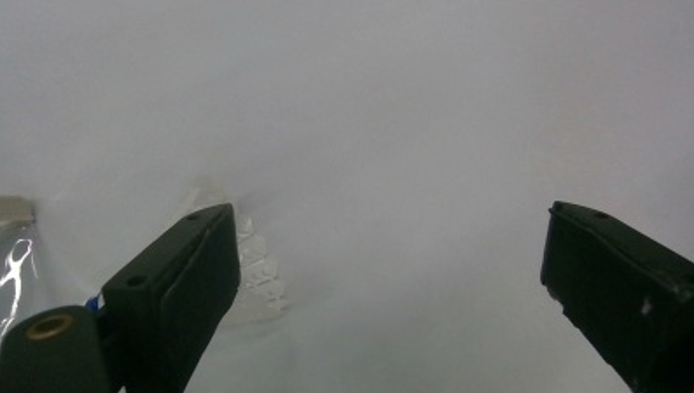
[request] camera to the spot at 546,158 longer than camera to the spot at 173,255? Write 1 for yes and 0 for no.
[reply] 1
[request] Tell me how far it is between the spot at 665,285 and the spot at 546,158. (in cm)
[reply] Around 19.3 cm.
[request] In terms of distance to the camera, which is greater: the spot at 451,60 or the spot at 665,285?
[reply] The spot at 451,60.
[request] Taking depth into account, what's the distance between the spot at 305,372 and the spot at 451,60 in cm?
[reply] Around 20.0 cm.
[request] From this vantage point, how far off is the spot at 305,372 in cm?
[reply] Around 17.2 cm.
